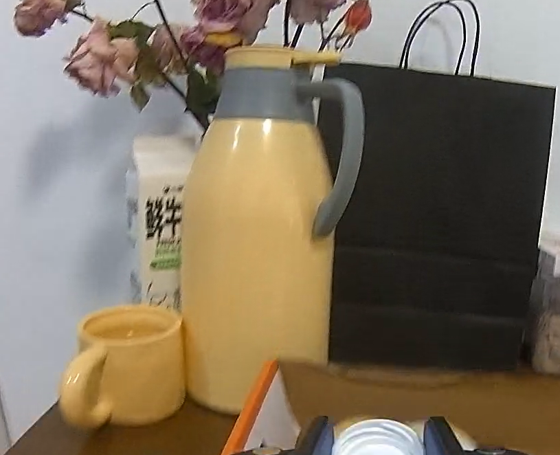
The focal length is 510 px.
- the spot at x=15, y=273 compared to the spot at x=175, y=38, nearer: spot at x=175, y=38
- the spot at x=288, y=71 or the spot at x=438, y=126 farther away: spot at x=438, y=126
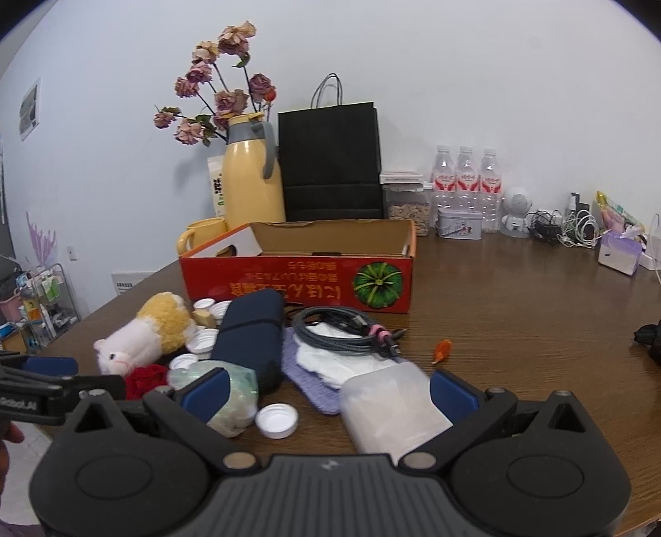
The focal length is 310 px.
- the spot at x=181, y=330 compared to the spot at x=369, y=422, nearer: spot at x=369, y=422
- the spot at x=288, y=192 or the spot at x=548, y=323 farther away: spot at x=288, y=192
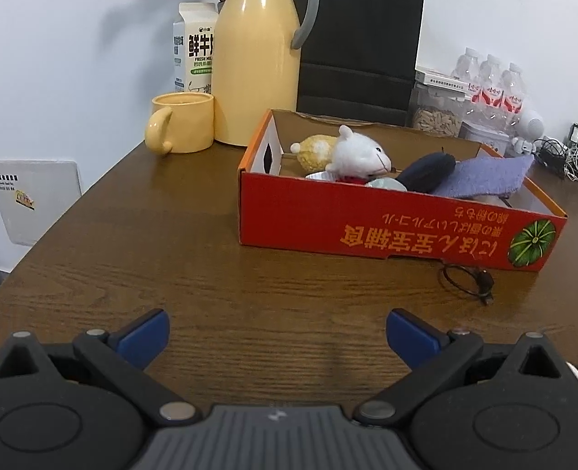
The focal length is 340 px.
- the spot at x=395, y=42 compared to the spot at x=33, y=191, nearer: spot at x=395, y=42
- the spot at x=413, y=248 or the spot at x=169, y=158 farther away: spot at x=169, y=158
